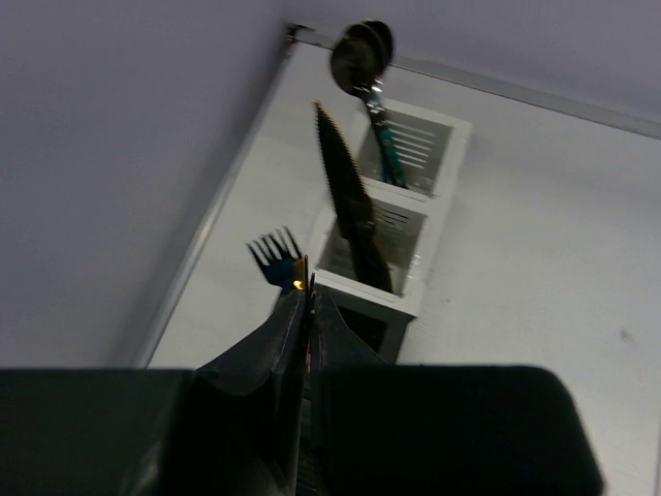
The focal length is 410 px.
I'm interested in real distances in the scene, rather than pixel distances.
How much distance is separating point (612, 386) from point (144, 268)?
1.681ft

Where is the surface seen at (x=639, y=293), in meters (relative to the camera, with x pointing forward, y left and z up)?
(0.439, -0.345, -0.044)

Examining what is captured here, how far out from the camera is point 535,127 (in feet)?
1.666

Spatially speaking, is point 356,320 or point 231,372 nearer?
point 231,372

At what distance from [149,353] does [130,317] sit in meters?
0.045

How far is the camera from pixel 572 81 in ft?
1.656

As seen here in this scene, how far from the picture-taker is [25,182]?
10.79 inches

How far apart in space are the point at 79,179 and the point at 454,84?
0.460m

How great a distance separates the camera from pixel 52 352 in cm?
35.1

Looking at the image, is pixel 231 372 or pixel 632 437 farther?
pixel 632 437

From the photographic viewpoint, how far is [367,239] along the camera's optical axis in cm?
36.1

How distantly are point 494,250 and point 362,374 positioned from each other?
1.538 ft

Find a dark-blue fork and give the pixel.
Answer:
[274, 255]

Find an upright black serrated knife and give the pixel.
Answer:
[346,202]

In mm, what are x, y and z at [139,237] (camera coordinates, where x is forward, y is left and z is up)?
(417, 194, 18)

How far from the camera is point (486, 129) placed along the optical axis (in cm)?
51.1

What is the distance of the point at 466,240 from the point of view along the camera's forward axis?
46.7 cm

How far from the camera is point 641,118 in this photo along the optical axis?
0.506 m

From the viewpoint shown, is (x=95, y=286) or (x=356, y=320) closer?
(x=356, y=320)

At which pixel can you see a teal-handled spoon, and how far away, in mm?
[363,55], 316 mm
